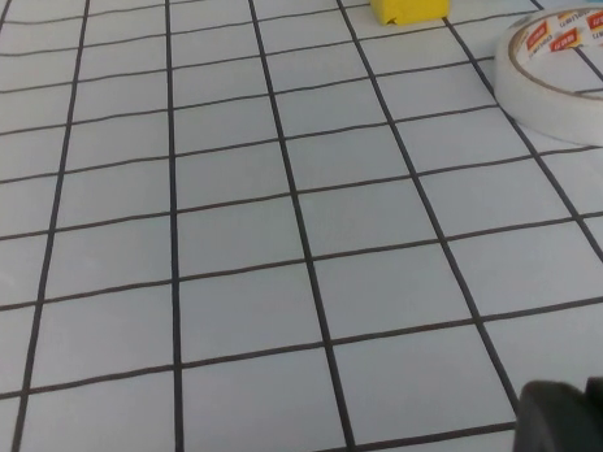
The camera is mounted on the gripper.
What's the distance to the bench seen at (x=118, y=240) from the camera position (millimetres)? around 337 millimetres
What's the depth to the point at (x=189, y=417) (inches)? around 10.3 inches
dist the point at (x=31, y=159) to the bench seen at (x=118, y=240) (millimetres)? around 90 millimetres
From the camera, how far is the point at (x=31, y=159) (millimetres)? around 395 millimetres
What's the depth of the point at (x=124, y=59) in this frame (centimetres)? around 47.0 centimetres
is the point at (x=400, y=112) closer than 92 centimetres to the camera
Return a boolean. true
